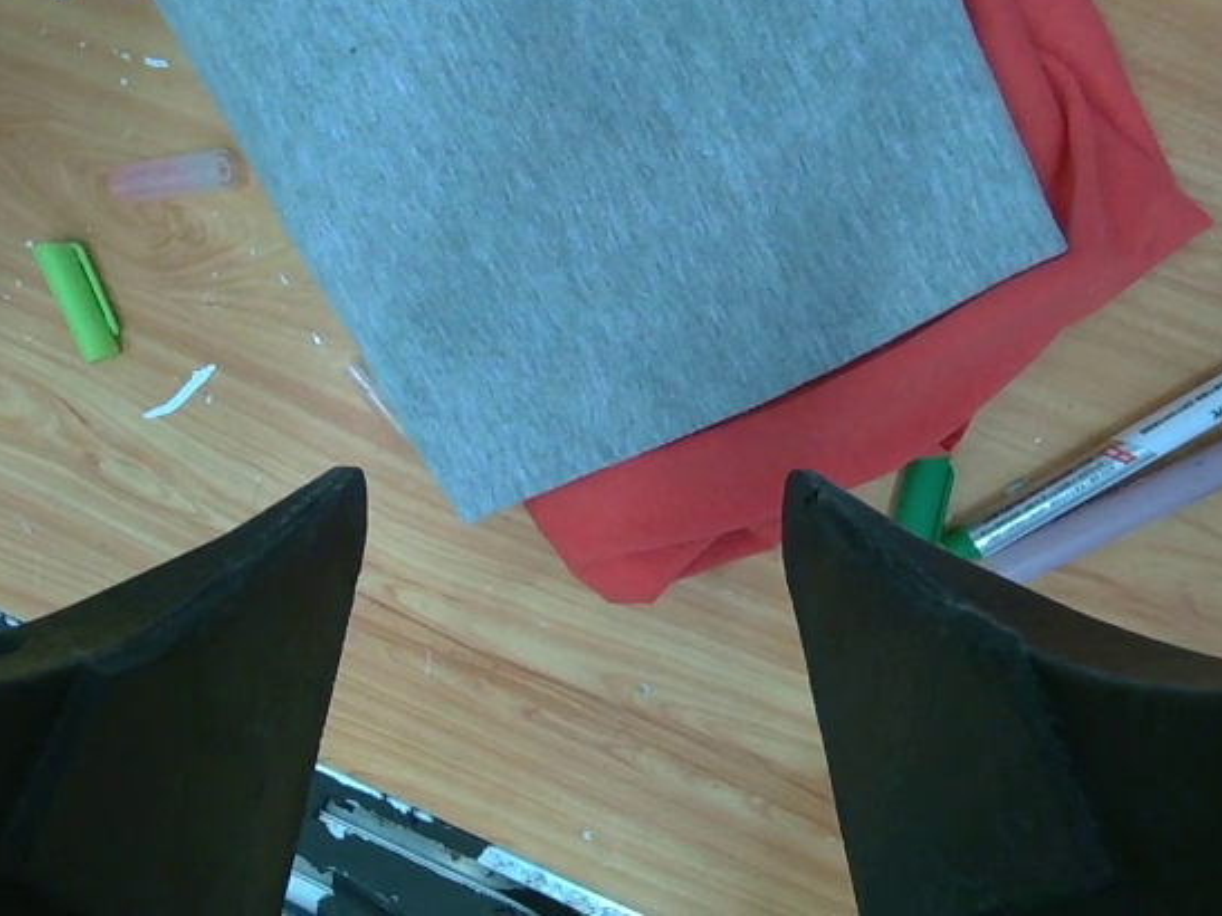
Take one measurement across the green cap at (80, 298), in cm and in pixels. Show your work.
Real span ≈ 3.9 cm
Edge pixels: (56, 244), (106, 356)
Apparent span = √((106 − 56)² + (356 − 244)²) = 123 px
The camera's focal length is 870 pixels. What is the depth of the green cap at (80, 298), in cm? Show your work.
Distance from the camera = focal length × real span ÷ apparent span = 870 × 3.9 ÷ 123 = 27.6 cm
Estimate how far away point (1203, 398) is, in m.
0.22
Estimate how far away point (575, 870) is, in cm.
29.4
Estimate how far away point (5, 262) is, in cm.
29.6
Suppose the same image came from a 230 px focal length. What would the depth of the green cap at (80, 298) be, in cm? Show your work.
Distance from the camera = focal length × real span ÷ apparent span = 230 × 3.9 ÷ 123 = 7.3 cm
